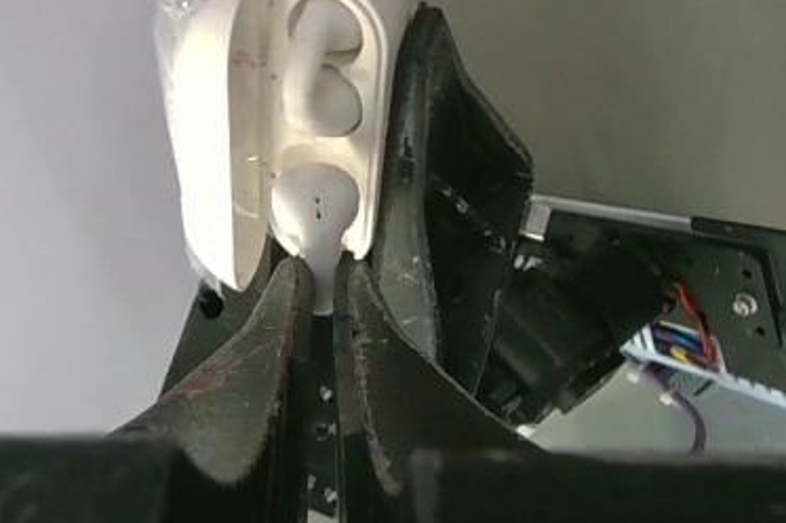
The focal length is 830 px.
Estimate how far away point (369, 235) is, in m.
0.17
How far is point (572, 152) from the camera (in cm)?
57.3
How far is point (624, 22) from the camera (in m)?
0.48
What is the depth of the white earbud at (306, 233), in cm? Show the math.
Actual size ≈ 1.3 cm
Endpoints: (275, 225), (342, 244)
Size in the image = √((342 - 275)² + (244 - 225)²) = 70 px
Depth = focal length × actual size / size in the image = 830 × 1.3 / 70 = 15.4 cm
